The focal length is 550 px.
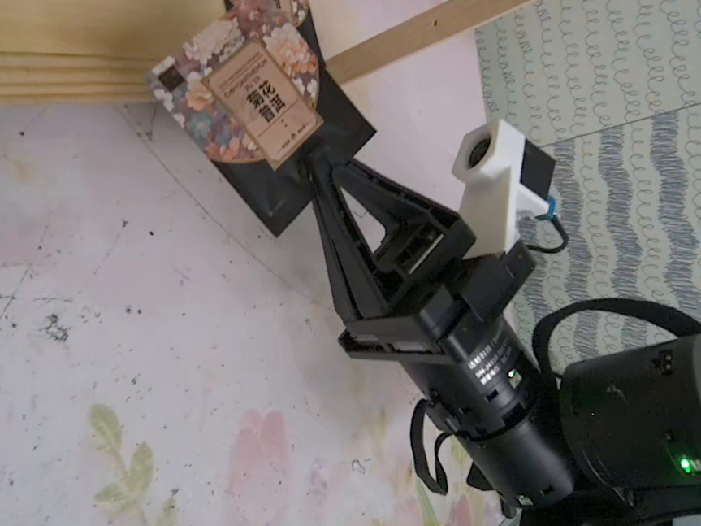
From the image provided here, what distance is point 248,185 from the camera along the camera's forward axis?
0.249 meters

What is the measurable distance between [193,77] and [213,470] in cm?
20.2

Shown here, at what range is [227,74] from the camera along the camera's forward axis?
247 millimetres

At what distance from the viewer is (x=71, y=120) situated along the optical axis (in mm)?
264

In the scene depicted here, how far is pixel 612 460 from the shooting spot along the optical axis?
0.248 m

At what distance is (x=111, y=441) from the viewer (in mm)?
262

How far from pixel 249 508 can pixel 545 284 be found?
1.824 ft

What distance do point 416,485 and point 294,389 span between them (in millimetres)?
174

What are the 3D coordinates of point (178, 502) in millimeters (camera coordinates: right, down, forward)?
(-94, 121, 288)

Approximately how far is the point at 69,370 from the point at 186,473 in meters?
0.087

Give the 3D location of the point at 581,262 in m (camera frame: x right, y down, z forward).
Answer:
(0.295, -0.001, 0.738)

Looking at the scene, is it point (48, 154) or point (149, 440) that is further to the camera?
point (149, 440)

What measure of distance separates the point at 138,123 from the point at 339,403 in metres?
0.232

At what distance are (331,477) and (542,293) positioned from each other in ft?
1.572

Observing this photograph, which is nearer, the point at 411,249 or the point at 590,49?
the point at 411,249

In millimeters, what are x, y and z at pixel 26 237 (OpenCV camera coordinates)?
(-150, -11, 241)

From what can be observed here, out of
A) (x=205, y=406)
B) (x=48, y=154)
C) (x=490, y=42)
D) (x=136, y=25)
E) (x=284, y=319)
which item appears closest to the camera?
(x=48, y=154)

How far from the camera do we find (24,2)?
232 mm

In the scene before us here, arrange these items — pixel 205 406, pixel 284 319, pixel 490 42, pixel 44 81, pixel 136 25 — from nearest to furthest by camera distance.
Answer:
pixel 44 81
pixel 136 25
pixel 205 406
pixel 284 319
pixel 490 42

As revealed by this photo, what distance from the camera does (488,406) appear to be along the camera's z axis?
268 mm

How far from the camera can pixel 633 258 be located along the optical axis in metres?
0.701

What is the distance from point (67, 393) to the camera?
0.247 metres
